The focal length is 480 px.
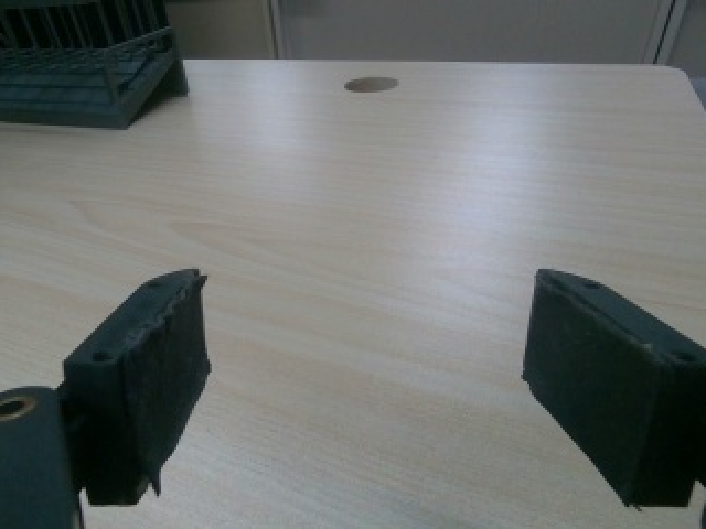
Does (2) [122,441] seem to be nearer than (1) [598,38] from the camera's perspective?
Yes

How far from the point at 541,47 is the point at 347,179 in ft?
4.648

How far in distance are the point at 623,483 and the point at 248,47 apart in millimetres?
1927

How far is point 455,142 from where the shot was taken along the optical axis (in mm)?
320

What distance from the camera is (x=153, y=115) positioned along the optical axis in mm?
406

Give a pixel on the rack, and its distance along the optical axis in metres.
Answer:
(54,76), 0.440 metres

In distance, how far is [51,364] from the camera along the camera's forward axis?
0.180 meters

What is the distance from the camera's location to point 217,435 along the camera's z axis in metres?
0.152

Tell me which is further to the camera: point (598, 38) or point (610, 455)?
point (598, 38)

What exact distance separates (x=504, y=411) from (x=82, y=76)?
46.3cm

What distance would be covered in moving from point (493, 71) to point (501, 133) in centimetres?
13.6

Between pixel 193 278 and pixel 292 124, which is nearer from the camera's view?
pixel 193 278

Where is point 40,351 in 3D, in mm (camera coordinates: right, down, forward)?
(-127, 35, 186)

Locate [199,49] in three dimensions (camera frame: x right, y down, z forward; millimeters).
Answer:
(-600, -842, 1831)

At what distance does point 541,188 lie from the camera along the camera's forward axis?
267mm

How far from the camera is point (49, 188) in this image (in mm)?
306

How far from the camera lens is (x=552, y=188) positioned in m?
0.266

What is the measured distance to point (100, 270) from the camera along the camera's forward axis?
22.9cm
